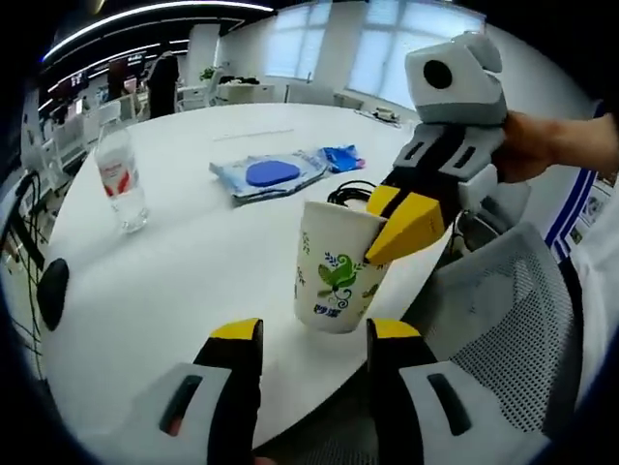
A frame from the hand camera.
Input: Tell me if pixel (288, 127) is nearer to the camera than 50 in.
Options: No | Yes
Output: Yes
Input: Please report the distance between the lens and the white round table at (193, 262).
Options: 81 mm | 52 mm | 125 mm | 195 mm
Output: 195 mm
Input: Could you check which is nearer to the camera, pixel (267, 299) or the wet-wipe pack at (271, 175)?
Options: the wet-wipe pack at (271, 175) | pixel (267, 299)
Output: pixel (267, 299)
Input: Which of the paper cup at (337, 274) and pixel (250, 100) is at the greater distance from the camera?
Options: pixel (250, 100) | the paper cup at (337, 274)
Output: pixel (250, 100)
